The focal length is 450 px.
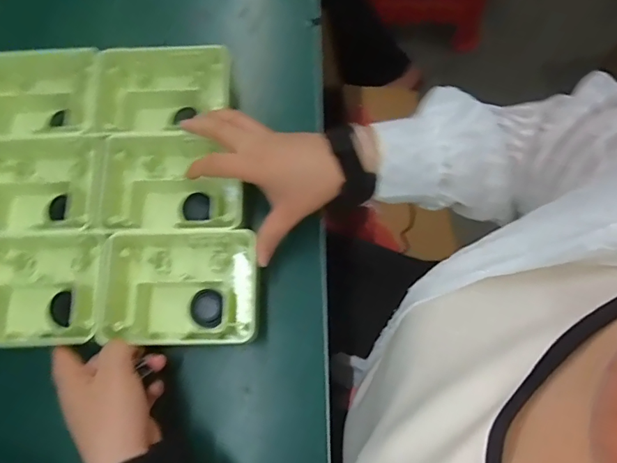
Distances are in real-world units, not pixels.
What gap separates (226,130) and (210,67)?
11.9cm

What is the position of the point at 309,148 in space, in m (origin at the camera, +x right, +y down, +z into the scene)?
(0.000, -0.075, 0.409)

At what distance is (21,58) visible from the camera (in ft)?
1.58

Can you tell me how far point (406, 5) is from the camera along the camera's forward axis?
1.21 m

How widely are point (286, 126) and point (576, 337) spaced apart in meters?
0.42

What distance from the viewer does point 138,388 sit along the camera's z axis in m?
0.36

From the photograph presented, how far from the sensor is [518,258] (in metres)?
0.28

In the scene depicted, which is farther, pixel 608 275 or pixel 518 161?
pixel 518 161

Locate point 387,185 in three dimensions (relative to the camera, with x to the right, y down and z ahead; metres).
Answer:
(0.071, -0.041, 0.411)

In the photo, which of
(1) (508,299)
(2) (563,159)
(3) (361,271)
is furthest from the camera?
(3) (361,271)

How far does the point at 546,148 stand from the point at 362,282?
338 mm

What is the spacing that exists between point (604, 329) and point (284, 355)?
0.975ft

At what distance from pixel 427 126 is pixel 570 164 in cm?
11.6

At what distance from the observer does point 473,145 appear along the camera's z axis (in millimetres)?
388

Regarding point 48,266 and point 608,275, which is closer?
point 608,275

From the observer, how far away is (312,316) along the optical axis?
1.512 feet

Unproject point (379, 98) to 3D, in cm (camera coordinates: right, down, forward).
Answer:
(15.1, -28.5, 97.3)

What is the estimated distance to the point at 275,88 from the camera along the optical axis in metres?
0.56

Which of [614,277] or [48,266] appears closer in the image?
[614,277]

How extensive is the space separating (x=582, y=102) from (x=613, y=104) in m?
0.03

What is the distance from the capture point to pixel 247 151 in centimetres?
40.3

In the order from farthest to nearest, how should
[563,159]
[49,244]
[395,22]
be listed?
1. [395,22]
2. [49,244]
3. [563,159]

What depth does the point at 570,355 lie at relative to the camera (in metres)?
0.23
